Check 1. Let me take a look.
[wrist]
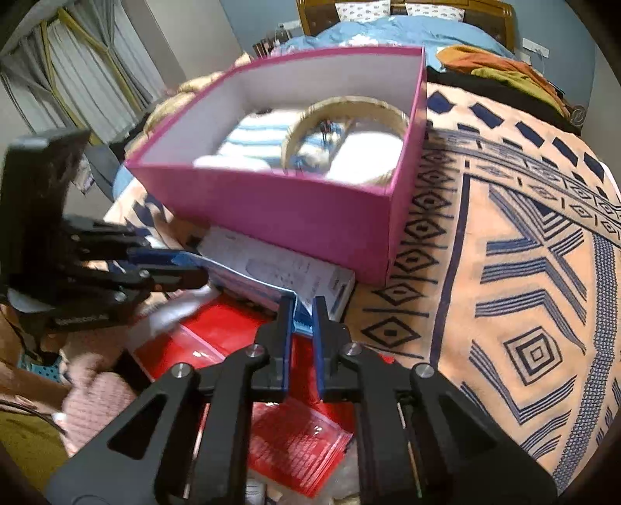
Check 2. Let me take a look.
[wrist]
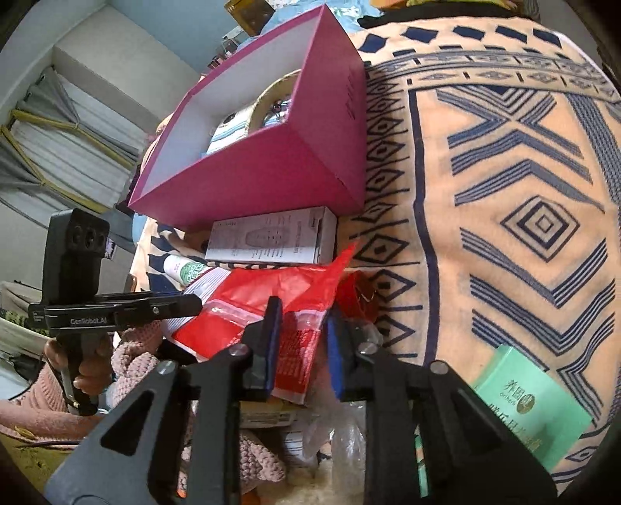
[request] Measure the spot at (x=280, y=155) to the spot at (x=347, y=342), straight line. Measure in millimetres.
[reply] 105 millimetres
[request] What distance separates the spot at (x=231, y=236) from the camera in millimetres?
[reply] 235 millimetres
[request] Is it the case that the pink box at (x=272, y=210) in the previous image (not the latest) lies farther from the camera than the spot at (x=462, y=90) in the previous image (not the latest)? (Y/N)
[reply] N
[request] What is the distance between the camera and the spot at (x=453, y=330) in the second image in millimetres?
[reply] 122 millimetres
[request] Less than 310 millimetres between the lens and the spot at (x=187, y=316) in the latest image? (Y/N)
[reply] Y
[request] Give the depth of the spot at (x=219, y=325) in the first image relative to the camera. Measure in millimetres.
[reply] 161 millimetres
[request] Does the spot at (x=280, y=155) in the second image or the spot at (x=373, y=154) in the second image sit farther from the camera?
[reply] the spot at (x=373, y=154) in the second image
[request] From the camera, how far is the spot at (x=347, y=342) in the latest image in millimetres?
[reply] 82 millimetres
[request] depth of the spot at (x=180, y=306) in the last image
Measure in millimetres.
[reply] 170 millimetres
